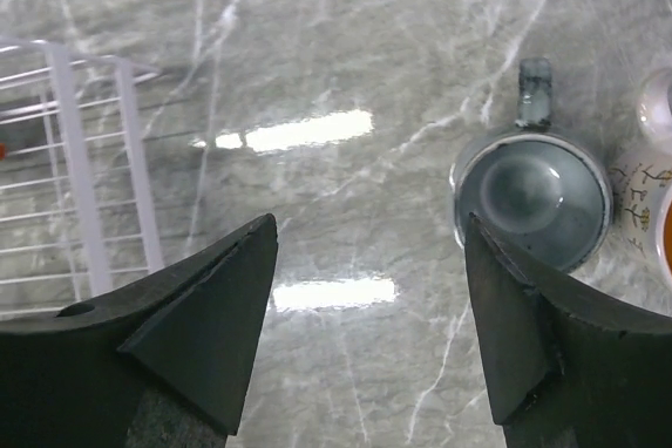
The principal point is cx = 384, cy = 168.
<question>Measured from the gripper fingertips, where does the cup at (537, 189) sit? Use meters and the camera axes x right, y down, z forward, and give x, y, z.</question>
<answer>(0.113, -0.004, 0.174)</answer>
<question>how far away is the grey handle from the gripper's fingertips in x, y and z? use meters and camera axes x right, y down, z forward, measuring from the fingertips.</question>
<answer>(0.087, -0.071, 0.099)</answer>
